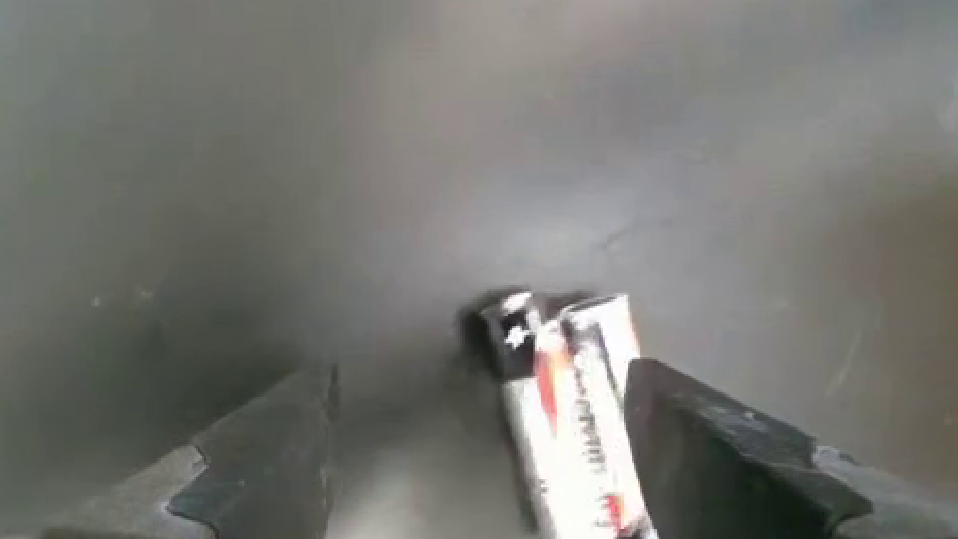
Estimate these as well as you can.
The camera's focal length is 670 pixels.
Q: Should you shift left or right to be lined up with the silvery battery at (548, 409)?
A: Right
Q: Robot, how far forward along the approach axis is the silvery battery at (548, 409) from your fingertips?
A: 2.3 cm
